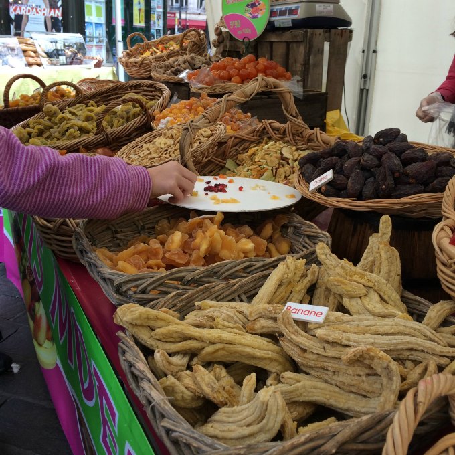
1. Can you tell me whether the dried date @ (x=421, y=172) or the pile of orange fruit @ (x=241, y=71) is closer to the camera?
The dried date.
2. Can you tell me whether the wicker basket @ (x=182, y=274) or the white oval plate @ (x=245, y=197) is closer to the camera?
The wicker basket.
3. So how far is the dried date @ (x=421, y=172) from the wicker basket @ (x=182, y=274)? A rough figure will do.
About 0.41 metres.
